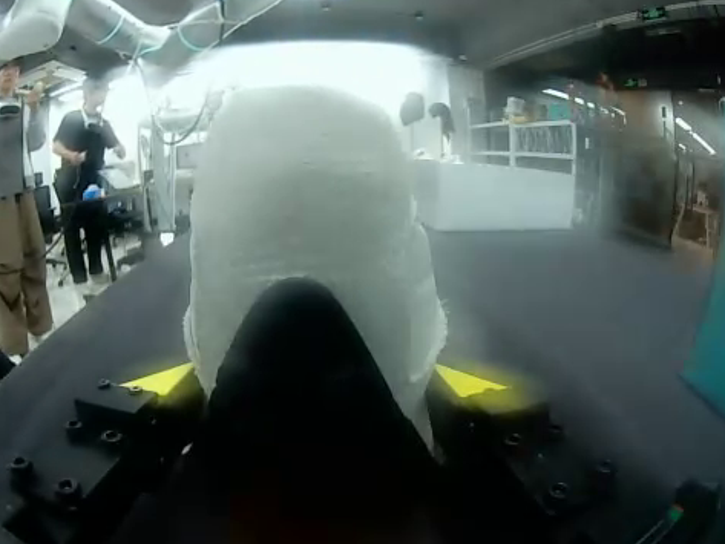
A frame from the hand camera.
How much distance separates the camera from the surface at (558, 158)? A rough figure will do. About 301cm.
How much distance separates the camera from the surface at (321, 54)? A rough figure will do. About 402cm.
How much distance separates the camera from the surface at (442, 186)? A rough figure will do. About 44cm.
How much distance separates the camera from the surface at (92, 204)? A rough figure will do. About 153cm.
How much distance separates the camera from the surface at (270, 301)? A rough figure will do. About 7cm.
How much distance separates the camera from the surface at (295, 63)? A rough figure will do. About 396cm.
